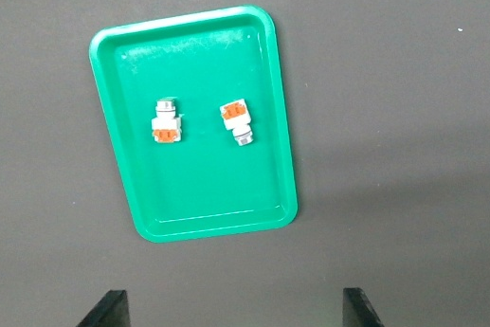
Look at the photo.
* **the green tray at (202, 185) physical width:** 263mm.
